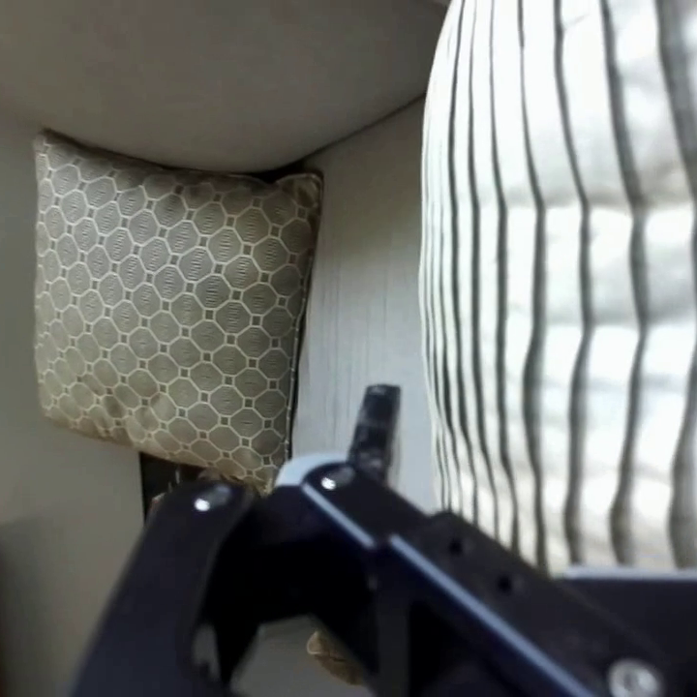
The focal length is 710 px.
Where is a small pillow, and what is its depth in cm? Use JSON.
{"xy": [173, 245], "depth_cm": 88.2}
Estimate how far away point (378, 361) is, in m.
0.79
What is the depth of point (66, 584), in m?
1.49
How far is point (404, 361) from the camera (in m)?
0.74
